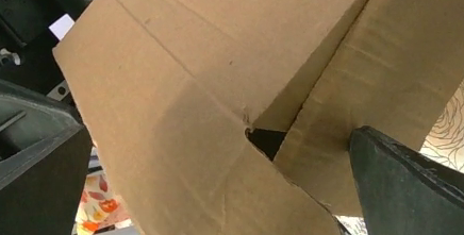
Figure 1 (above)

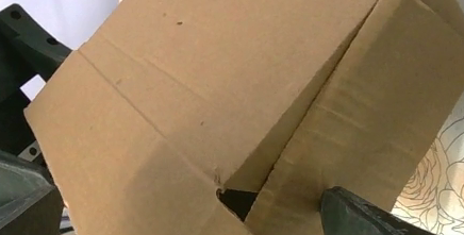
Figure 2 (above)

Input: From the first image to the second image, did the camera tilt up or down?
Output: up
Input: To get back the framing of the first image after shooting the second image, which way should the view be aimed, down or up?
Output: down
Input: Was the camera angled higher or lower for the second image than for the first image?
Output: higher
